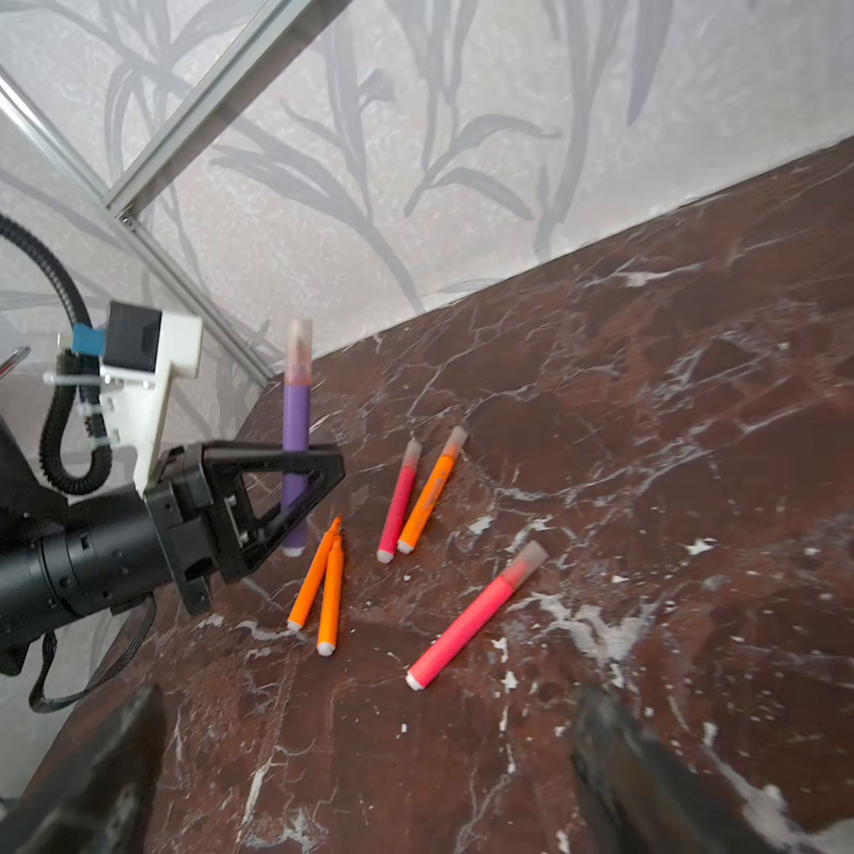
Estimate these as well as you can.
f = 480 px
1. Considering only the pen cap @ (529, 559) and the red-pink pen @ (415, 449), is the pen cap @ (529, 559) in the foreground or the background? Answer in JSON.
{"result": "the foreground"}
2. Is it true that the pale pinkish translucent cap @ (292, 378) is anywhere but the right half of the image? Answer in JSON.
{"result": "yes"}
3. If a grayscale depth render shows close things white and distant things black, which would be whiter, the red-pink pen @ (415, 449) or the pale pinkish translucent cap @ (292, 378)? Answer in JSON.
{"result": "the pale pinkish translucent cap"}
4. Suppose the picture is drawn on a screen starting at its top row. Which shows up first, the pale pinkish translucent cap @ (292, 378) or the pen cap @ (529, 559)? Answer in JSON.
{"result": "the pale pinkish translucent cap"}
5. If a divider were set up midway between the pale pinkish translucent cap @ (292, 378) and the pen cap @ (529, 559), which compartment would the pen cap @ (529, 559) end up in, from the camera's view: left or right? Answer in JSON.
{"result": "right"}
